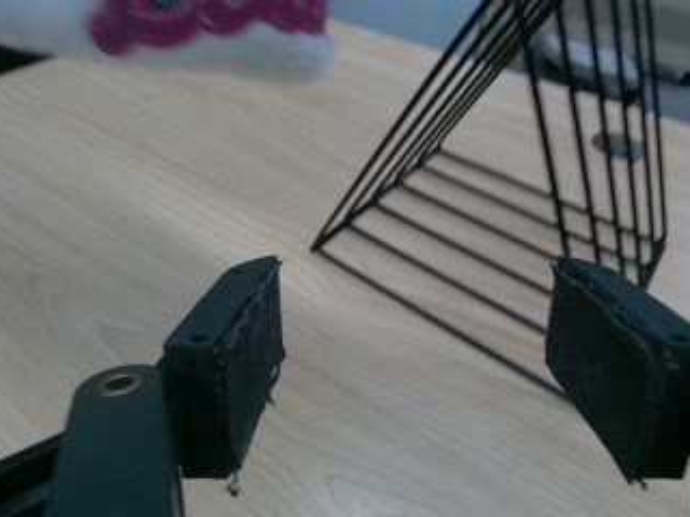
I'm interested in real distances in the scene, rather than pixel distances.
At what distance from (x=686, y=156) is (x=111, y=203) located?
482 millimetres

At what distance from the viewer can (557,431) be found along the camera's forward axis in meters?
0.225

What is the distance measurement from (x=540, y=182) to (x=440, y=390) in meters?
0.211

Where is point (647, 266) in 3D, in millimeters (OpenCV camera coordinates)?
(204, 5, 301)

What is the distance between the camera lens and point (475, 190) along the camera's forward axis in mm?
358

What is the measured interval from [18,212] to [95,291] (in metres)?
0.112

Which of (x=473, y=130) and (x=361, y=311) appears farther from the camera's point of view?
(x=473, y=130)

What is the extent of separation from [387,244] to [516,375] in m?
0.119

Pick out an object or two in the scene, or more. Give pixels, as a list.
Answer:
- black wire rack [555,162]

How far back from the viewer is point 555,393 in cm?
23.9

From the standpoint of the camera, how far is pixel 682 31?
3.711ft

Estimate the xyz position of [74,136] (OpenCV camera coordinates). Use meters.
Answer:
(-0.232, -0.105, 0.417)

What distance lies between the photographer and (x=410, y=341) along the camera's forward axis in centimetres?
26.4

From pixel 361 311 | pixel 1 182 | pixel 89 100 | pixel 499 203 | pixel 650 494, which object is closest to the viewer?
pixel 650 494

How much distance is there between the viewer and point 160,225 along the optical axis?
336mm

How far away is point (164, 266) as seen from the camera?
308 millimetres

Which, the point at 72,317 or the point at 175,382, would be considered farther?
the point at 72,317

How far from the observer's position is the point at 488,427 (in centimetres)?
22.8
